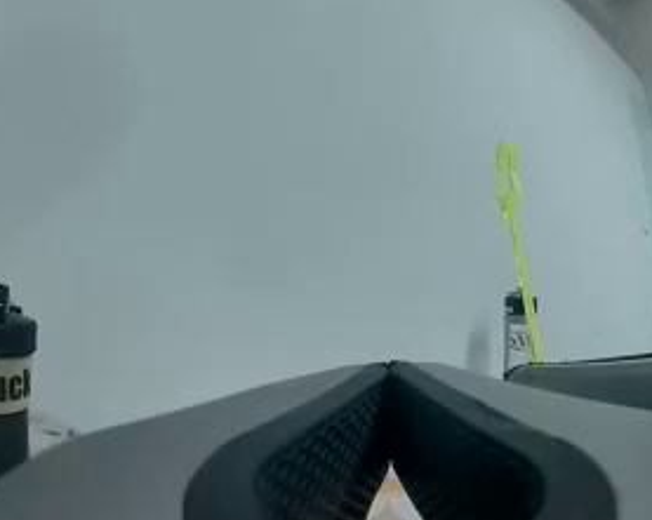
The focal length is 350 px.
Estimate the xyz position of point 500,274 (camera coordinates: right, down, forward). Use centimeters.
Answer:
(41.8, 4.7, 80.4)

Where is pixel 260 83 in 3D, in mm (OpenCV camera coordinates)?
(-128, -308, 588)

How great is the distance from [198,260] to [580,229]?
3.670ft

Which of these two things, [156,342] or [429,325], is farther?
[429,325]

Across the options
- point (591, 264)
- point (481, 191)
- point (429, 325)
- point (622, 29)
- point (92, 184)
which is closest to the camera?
point (92, 184)

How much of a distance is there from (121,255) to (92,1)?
0.43 meters

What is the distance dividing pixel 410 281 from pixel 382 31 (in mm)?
568

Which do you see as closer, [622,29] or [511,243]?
[511,243]

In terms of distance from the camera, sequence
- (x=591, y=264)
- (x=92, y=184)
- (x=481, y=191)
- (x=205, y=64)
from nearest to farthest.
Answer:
(x=92, y=184) < (x=205, y=64) < (x=481, y=191) < (x=591, y=264)

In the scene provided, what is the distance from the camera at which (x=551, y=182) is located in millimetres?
934

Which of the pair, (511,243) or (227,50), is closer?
(227,50)

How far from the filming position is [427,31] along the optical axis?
0.75 m

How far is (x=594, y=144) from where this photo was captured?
3.604 ft

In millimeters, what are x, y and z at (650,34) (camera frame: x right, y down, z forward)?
(2443, -1642, 1621)

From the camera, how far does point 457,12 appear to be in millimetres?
810

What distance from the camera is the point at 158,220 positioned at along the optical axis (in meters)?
0.53

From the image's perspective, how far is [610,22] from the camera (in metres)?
1.77

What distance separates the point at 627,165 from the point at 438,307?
1.36 m

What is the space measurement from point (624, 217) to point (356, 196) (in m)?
1.30

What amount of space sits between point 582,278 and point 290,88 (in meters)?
1.04

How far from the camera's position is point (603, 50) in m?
1.30

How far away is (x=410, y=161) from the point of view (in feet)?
2.34

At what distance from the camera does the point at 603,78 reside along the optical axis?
48.94 inches
